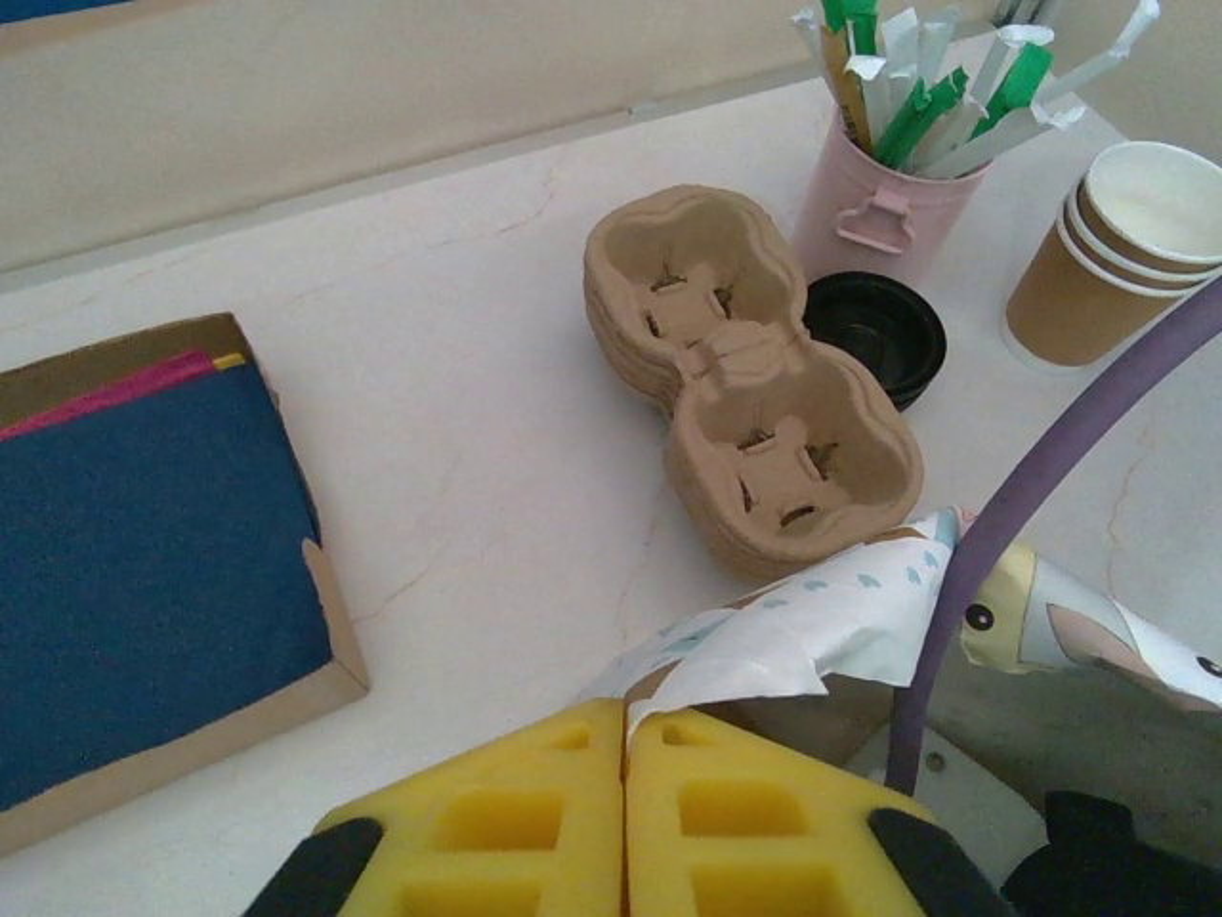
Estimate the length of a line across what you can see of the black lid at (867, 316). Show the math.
Real size ≈ 8.7 cm
Opposite edges: (821, 278), (935, 374)
Apparent size = √((935 - 821)² + (374 - 278)²) = 149 px
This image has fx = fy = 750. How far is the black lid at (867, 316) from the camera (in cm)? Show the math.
Distance = focal length × real size / apparent size = 750 × 8.7 / 149 = 43.8 cm
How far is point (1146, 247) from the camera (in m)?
0.375
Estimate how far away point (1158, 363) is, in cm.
9.5
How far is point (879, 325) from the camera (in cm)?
45.3
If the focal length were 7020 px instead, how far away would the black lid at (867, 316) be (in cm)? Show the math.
Distance = focal length × real size / apparent size = 7020 × 8.7 / 149 = 409.9 cm
